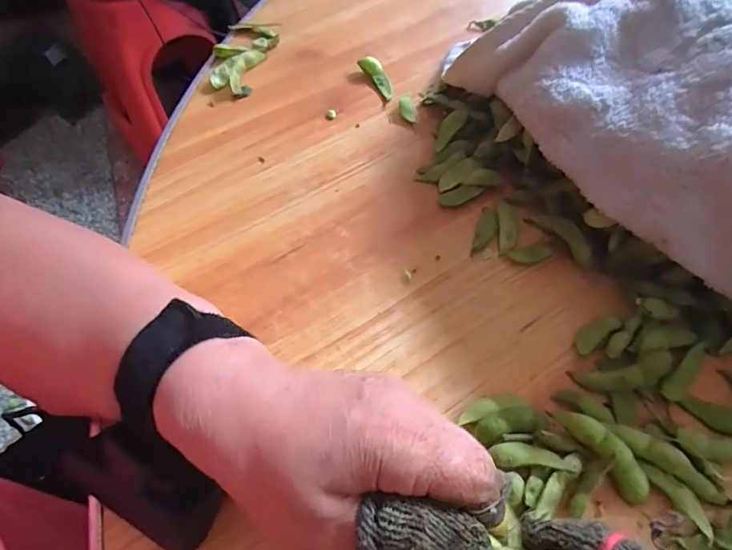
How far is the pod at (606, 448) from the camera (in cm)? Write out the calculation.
Opposite edges: (566, 411), (644, 502)
Real size ≈ 5.8 cm
Size in pixels = √((644 − 566)² + (502 − 411)²) = 120 px
Focal length ≈ 470 px
Depth = focal length × real size / size in pixels = 470 × 5.8 / 120 = 22.7 cm
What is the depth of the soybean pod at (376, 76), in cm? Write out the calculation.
Opposite edges: (361, 57), (392, 98)
Real size ≈ 4.1 cm
Size in pixels = √((392 − 361)² + (98 − 57)²) = 51 px
Depth = focal length × real size / size in pixels = 470 × 4.1 / 51 = 37.8 cm
